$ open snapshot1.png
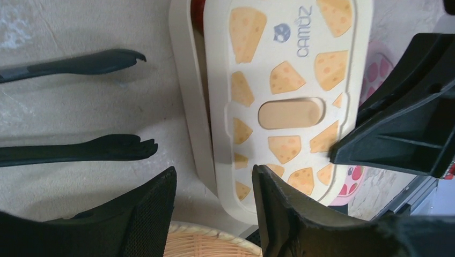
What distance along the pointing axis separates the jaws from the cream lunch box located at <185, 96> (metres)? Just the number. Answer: 0.059
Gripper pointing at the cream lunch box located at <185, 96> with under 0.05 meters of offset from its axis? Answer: Yes.
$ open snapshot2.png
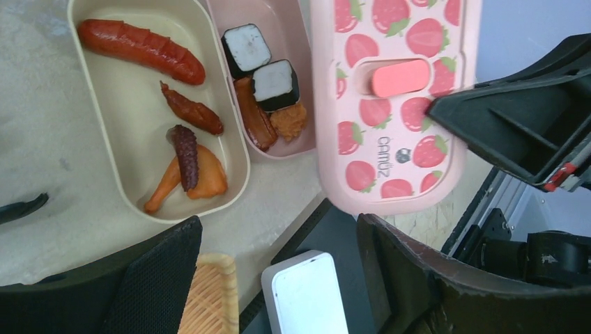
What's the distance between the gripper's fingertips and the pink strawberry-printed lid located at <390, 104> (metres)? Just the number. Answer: 0.099
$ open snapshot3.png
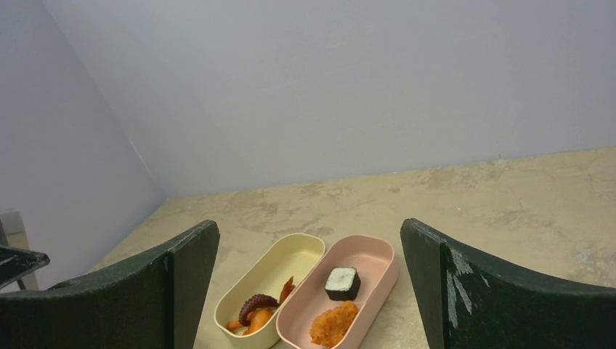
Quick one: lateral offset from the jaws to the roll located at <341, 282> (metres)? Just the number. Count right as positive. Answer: +0.040
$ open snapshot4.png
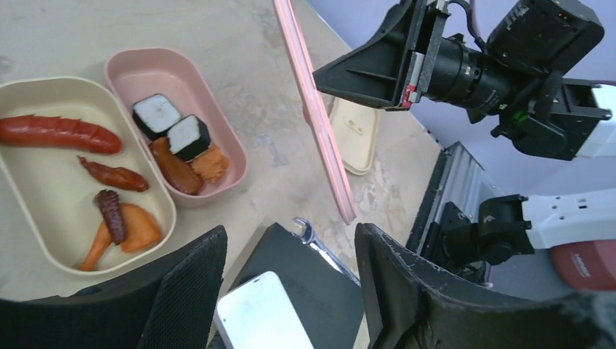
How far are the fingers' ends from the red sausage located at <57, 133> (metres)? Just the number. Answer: 0.272
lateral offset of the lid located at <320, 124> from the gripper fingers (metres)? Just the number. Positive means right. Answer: +0.013
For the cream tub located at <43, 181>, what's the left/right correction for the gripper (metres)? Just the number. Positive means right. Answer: -0.238
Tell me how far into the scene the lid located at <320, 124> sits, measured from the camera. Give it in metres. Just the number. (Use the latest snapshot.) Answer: 0.208
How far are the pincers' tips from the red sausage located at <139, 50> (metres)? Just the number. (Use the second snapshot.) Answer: 0.190
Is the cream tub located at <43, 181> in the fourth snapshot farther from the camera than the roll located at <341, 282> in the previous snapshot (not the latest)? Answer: No.
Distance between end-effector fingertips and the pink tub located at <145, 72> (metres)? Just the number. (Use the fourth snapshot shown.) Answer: 0.338
